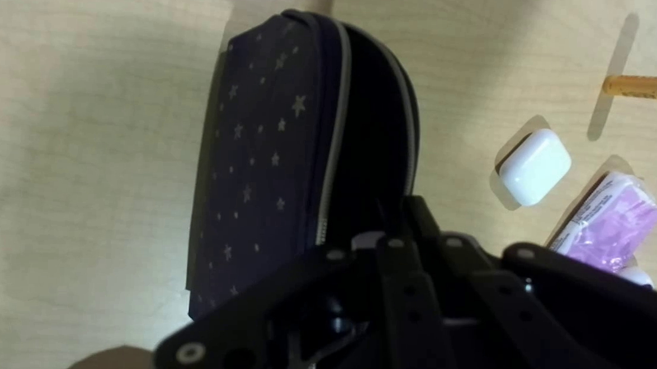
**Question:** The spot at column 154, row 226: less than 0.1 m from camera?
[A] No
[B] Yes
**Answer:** A

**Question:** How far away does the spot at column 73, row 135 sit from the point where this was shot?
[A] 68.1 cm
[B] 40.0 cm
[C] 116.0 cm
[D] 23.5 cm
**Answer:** D

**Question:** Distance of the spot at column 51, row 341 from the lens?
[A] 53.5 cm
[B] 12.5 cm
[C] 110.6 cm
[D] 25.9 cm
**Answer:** D

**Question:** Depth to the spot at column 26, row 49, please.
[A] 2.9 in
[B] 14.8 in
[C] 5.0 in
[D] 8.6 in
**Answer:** D

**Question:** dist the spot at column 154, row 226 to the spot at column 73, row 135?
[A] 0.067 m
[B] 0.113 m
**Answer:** A

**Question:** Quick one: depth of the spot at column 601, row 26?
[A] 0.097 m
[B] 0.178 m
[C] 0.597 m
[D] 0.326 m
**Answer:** D

